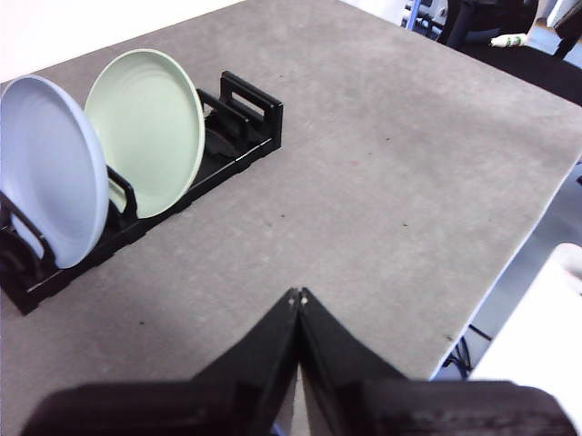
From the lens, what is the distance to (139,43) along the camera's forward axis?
0.81m

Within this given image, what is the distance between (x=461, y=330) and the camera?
46.1cm

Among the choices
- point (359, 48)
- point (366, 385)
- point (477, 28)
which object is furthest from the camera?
point (477, 28)

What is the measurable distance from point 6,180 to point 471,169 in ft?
2.05

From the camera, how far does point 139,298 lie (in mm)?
456

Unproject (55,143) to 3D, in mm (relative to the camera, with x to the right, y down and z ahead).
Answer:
(-258, -81, 442)

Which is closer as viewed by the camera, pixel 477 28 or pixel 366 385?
pixel 366 385

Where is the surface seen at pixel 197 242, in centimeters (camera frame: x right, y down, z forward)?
(-12.4, 3.0, 51.1)

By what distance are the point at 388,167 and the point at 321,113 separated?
0.532 feet

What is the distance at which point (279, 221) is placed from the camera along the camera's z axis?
0.54 metres

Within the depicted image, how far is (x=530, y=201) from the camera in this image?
0.60 m

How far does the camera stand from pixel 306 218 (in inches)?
21.61

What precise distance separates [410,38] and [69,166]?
0.77 metres

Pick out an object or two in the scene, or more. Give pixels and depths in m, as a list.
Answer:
- rack (250, 118): 0.617 m
- blue plate (50, 173): 0.458 m

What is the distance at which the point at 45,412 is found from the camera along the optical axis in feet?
0.17

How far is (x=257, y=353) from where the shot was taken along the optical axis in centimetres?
8.9

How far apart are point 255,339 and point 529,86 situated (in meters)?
0.91

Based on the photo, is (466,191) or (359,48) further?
(359,48)
